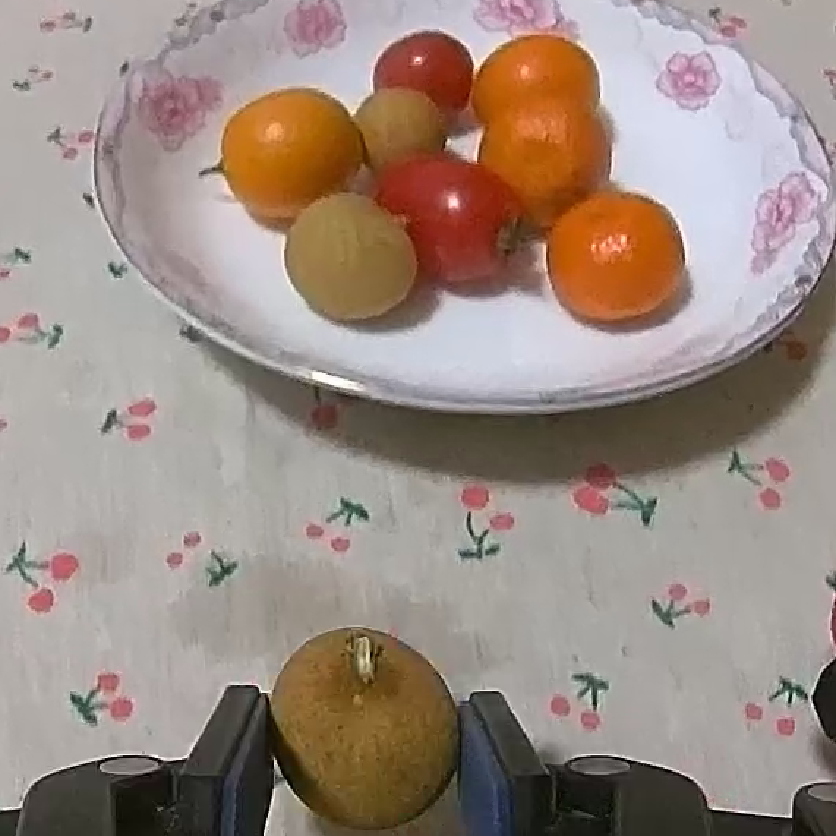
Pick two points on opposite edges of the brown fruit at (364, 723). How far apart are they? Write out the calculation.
Physical size ~ 2.8 cm
Edges: (364, 630), (364, 827)
Size in pixels = 827 - 630 = 197 px
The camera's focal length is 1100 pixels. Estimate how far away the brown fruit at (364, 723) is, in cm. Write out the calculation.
Distance from the camera = focal length * physical size / size in pixels = 1100 * 2.8 / 197 = 15.6 cm
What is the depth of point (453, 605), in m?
0.224
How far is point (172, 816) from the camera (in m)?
0.109
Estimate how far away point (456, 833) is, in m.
0.196
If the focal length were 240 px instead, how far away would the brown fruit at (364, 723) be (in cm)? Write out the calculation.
Distance from the camera = focal length * physical size / size in pixels = 240 * 2.8 / 197 = 3.4 cm
